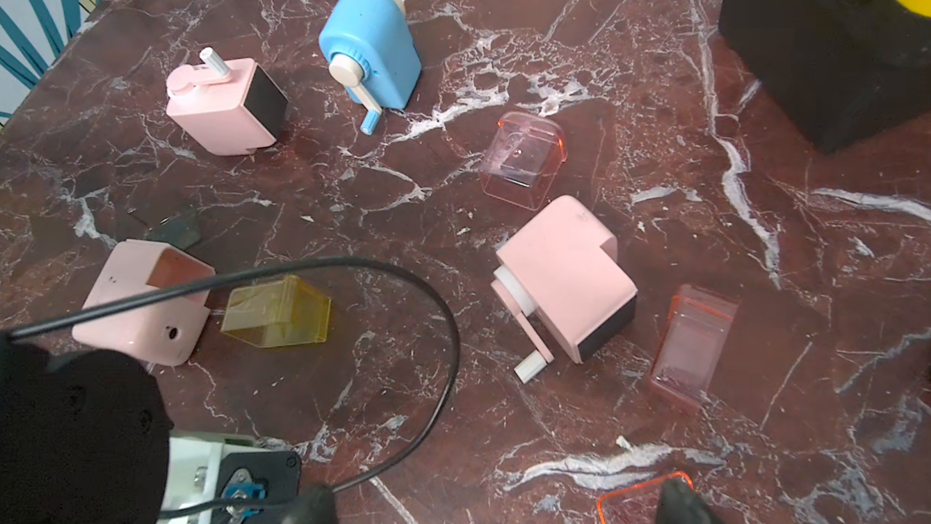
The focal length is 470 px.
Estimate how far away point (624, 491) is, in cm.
27.6
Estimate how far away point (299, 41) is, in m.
0.51
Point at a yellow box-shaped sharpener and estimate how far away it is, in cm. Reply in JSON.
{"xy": [275, 312], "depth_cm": 32.0}
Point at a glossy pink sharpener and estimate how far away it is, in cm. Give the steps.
Pixel: (224, 98)
Edge pixels: (194, 138), (259, 67)
Size in the image = sqrt((259 - 194)**2 + (138 - 67)**2) = 96 px
Real size ~ 8.6 cm
Depth = focal length * real size / size in the image = 470 * 8.6 / 96 = 42.1 cm
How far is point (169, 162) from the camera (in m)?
0.48
